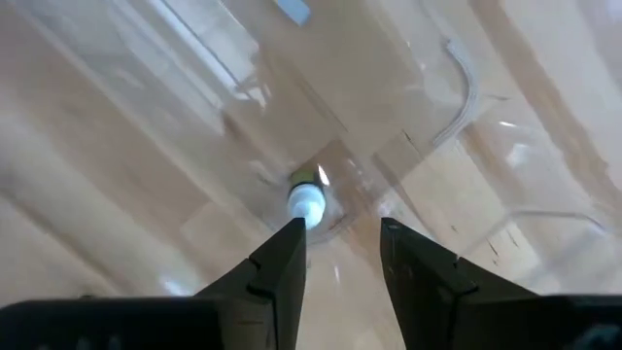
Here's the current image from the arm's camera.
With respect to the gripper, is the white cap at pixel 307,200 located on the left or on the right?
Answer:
Left.
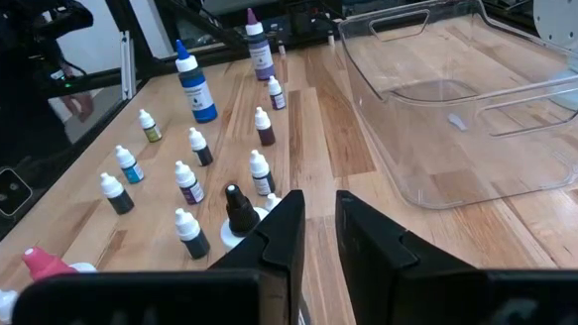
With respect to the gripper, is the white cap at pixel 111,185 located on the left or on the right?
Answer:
Left.
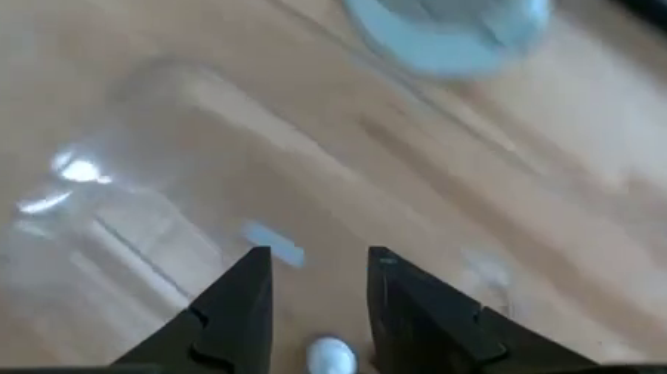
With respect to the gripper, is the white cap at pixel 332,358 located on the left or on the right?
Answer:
Right.
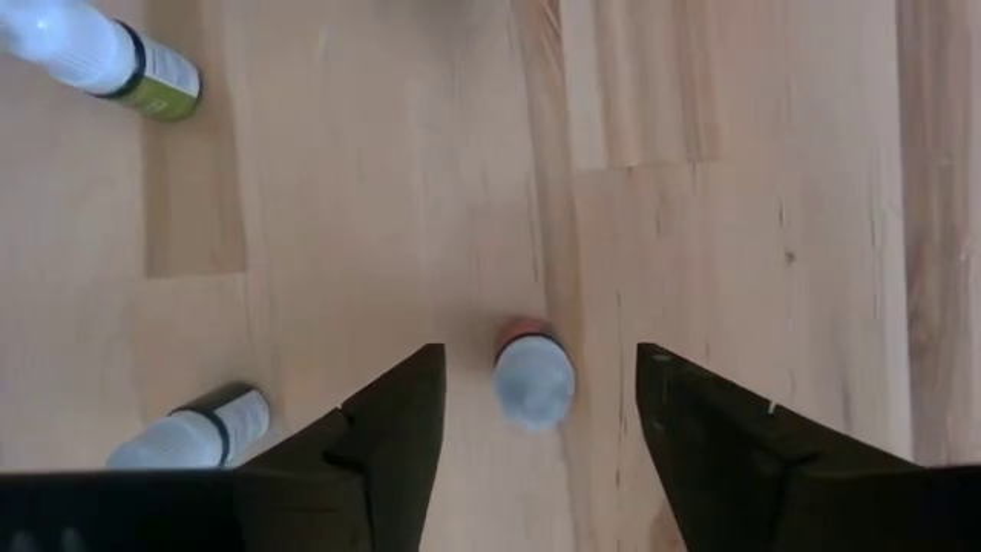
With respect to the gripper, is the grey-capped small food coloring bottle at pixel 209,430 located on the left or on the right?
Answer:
Left.
